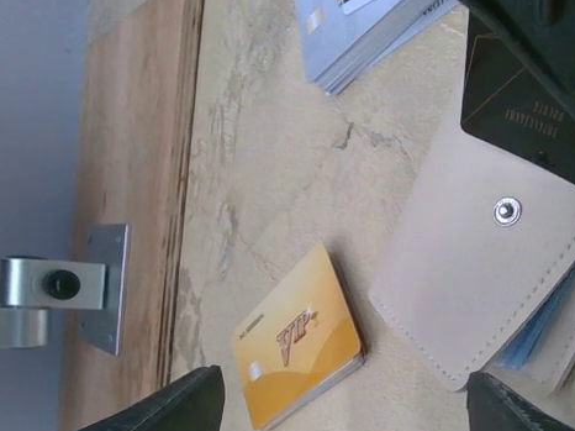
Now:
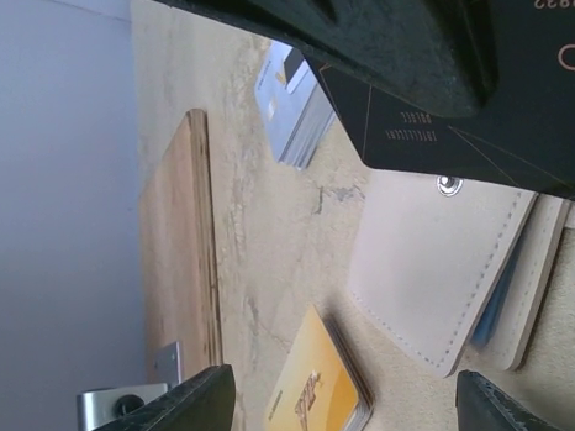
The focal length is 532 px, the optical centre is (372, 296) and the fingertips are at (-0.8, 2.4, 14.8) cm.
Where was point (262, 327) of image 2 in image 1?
[241, 241]
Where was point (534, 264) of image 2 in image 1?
out of view
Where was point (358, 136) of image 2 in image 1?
[473, 103]
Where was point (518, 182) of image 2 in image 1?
out of view
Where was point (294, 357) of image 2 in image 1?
[286, 288]
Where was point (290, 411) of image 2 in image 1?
[270, 338]
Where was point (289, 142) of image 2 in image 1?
[330, 66]
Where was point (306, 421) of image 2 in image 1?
[289, 353]
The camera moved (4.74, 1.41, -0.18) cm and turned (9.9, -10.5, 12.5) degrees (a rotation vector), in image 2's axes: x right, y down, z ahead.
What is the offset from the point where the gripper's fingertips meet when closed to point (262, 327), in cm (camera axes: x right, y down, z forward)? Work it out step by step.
Same point in image 1: (241, 241)
Lens distortion: small
Corrected for the turn = (241, 241) rotated by (-9.9, 10.5, -12.5) degrees = (342, 351)
Shift in x = 342 − 262 = 80 px
Pixels from centre = 342 − 372 = -30 px
Depth = (focal length × move right − pixels from centre × move ahead) ÷ shift = (532 × 4.74 − (-30) × (-0.18)) ÷ 80 = (2521.68 − 5.4) ÷ 80 = 2516.28 ÷ 80 = 31.5 cm
Right of the camera = (x − centre x) × depth ÷ focal length = (262 − 372) × 31.5 ÷ 532 = -6.5 cm
Down from the camera = (y − centre y) × depth ÷ focal length = (327 − 296) × 31.5 ÷ 532 = 1.8 cm
From the fingertips = (right, down, depth) − fingertips = (-6.5, 1.8, 31.5) − (-0.8, 2.4, 14.8) = (-5.7, -0.6, 16.7) cm
Between the fingers? no
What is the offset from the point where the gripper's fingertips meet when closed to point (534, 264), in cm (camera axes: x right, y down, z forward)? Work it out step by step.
Same point in image 1: out of view, so can't triangulate
Estimated depth ≈ 14.0 cm
Right of the camera = (x − centre x) × depth ÷ focal length = (534 − 372) × 14.0 ÷ 532 = 4.3 cm
Down from the camera = (y − centre y) × depth ÷ focal length = (264 − 296) × 14.0 ÷ 532 = -0.8 cm
From the fingertips = (right, down, depth) − fingertips = (4.3, -0.8, 14.0) − (-0.8, 2.4, 14.8) = (5.1, -3.2, -0.8) cm
Between the fingers? no
